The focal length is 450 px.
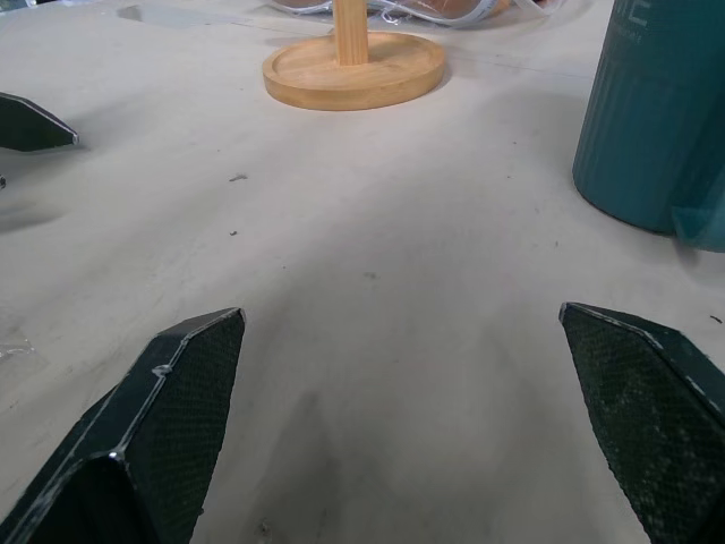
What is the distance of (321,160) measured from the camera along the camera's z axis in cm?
21.6

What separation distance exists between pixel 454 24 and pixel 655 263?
0.989ft

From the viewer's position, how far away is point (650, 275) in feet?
0.46

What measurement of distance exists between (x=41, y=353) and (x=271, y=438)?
0.275 ft

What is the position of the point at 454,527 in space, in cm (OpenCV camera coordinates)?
(2.0, 5.3, 9.2)

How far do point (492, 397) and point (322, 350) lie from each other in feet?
0.16

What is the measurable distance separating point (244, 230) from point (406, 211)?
6.5 cm

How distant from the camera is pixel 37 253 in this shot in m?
0.18

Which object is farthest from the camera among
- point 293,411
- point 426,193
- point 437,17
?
point 437,17

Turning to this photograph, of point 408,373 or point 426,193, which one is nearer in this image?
point 408,373

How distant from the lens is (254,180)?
0.21m

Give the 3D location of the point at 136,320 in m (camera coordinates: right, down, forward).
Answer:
(-0.072, 0.016, 0.145)

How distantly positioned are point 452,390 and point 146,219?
5.77 inches

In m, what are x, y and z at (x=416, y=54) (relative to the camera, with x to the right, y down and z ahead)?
(0.039, -0.143, 0.294)

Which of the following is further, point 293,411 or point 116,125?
point 116,125

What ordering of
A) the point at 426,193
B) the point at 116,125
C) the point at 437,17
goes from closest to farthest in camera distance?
1. the point at 426,193
2. the point at 116,125
3. the point at 437,17

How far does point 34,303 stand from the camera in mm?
156

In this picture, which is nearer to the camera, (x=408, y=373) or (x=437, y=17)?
(x=408, y=373)

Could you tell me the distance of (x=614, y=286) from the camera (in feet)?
0.46

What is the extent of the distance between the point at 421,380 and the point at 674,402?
0.06m

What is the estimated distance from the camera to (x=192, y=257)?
16.8cm

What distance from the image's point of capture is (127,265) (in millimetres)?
168

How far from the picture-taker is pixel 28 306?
6.10 inches
